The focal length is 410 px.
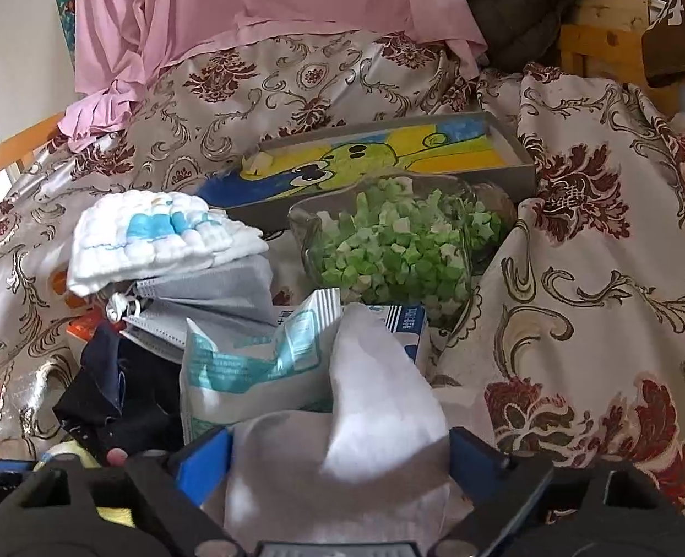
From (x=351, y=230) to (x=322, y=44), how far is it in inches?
24.52

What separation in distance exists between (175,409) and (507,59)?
32.63 inches

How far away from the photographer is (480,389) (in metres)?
0.21

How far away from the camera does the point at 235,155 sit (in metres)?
0.61

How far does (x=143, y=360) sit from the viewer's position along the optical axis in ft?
0.70

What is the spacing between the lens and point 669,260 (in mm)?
232

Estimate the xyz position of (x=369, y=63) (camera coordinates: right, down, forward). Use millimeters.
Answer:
(48, -386, 658)

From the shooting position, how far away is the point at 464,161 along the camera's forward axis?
46.9 cm

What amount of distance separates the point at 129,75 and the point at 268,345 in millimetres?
1089

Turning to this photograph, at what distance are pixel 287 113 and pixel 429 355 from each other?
0.55 m

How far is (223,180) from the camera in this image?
1.643 ft

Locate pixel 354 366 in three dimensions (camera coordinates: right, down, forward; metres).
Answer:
(0.004, 0.032, 0.148)

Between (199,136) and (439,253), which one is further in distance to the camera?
(199,136)

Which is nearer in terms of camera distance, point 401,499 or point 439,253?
point 401,499

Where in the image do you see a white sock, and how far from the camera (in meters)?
(364, 424), 0.129 meters

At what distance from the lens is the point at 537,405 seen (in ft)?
0.63

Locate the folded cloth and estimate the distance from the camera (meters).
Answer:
(156, 238), 0.231 meters

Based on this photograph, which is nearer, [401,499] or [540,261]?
[401,499]

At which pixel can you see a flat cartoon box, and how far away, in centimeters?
(387,154), 52.8 centimeters

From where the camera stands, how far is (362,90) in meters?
0.65
